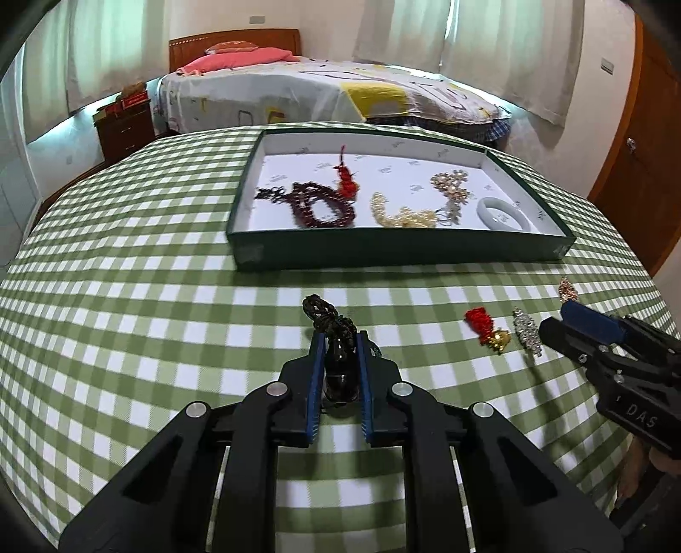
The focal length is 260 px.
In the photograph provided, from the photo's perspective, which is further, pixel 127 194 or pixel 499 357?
pixel 127 194

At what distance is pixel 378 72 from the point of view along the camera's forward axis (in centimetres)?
96.0

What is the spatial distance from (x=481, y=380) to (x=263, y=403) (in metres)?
0.125

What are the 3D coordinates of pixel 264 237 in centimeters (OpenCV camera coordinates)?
(-4.4, -2.2, 14.8)

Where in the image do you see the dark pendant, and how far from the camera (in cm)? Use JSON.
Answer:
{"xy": [336, 340], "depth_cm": 11.4}

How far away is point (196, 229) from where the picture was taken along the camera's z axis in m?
0.196

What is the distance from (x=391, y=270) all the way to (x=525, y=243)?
0.126 m

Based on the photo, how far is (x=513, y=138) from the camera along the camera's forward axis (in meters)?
1.251

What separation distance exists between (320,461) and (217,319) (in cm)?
9.9

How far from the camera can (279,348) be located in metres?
0.137

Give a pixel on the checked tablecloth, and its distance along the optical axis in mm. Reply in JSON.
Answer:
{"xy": [127, 319], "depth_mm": 132}

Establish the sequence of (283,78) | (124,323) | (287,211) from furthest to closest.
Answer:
(283,78) → (287,211) → (124,323)

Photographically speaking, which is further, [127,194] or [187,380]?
[127,194]

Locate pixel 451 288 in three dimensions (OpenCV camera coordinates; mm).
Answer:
(80, 10, 177)

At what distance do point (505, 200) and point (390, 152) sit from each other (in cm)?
16.6

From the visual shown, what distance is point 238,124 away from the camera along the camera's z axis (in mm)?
729

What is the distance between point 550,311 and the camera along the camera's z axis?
169mm

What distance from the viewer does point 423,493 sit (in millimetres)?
39

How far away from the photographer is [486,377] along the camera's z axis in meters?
0.131
